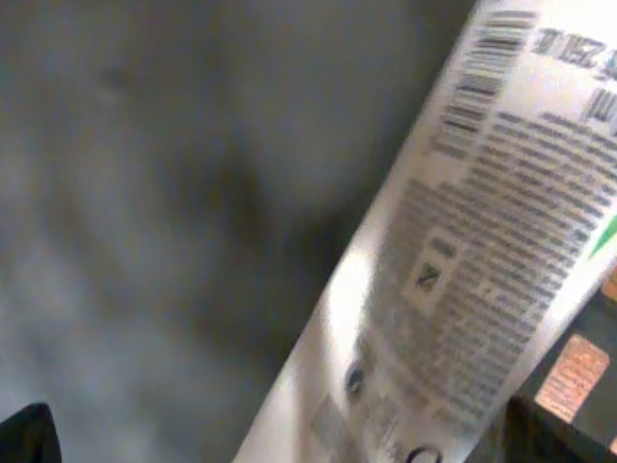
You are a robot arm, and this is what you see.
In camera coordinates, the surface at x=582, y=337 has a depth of 18.4 cm.
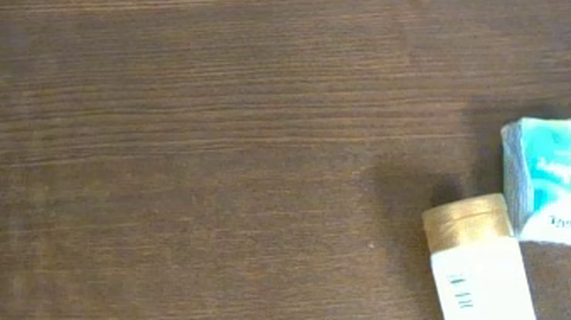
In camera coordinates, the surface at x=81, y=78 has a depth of 37.6 cm.
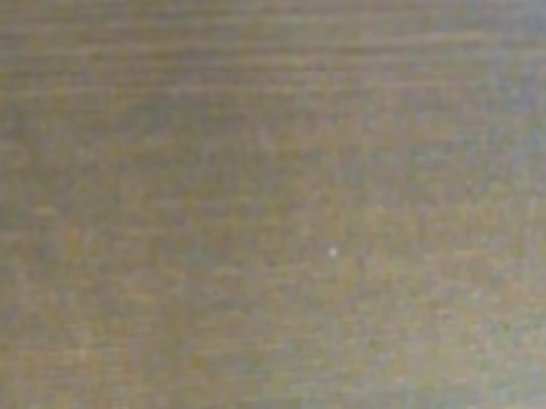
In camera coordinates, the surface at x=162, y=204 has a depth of 35.9 cm.
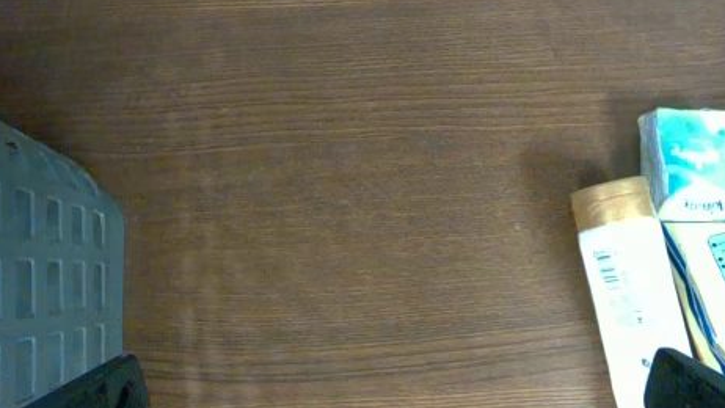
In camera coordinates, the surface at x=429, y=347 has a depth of 34.2 cm.
